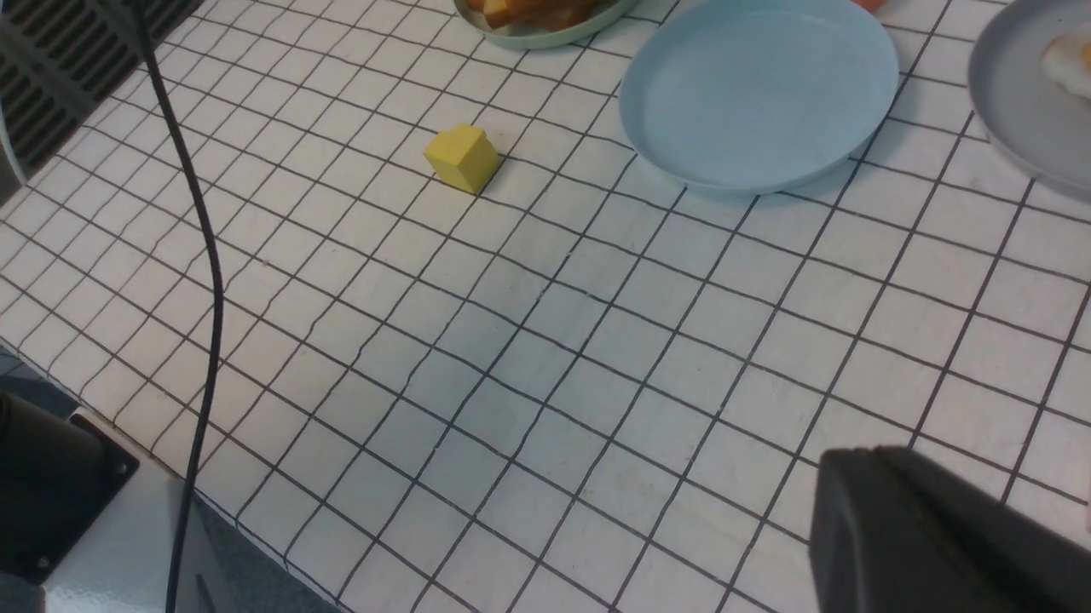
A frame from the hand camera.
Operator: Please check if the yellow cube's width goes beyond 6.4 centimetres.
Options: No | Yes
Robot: No
